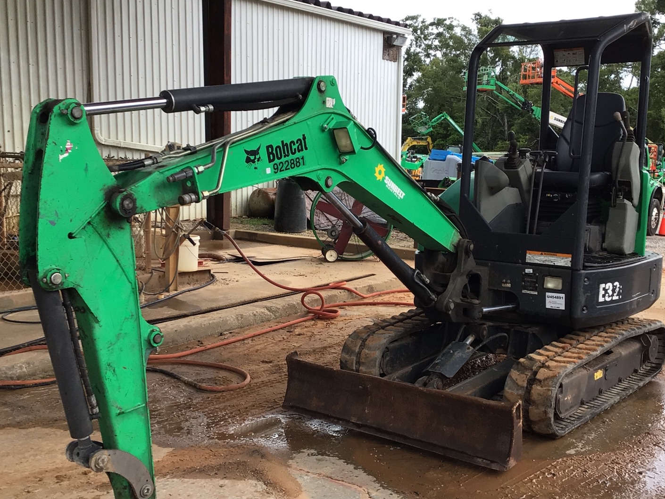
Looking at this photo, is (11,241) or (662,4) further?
(662,4)

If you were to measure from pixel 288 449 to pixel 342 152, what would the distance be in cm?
188

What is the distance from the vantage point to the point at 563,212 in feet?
18.9

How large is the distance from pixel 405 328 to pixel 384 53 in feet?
47.7

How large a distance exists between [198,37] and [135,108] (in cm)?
1220

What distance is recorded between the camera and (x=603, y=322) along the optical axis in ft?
18.1

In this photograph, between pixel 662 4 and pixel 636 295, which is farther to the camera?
pixel 662 4

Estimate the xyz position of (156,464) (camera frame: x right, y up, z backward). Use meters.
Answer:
(-1.01, -1.24, -4.40)

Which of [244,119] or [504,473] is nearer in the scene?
[504,473]

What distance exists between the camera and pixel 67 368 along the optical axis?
312 cm

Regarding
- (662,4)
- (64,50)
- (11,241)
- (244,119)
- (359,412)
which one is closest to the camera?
(359,412)

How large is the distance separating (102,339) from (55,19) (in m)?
10.9

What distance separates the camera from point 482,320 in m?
5.53

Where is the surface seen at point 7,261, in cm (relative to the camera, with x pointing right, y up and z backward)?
(-378, -15, -907)

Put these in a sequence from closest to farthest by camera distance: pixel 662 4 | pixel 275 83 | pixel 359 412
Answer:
1. pixel 275 83
2. pixel 359 412
3. pixel 662 4

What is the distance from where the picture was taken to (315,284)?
9915mm

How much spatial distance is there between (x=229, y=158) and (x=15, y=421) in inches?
106

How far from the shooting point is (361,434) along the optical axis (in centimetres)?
501

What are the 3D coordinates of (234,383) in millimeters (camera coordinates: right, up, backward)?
(-780, -1067, -6071)

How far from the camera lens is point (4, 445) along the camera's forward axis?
4699 millimetres

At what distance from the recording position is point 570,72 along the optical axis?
45.1 metres

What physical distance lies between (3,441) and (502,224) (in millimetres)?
3630

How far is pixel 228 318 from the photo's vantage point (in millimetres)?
7899
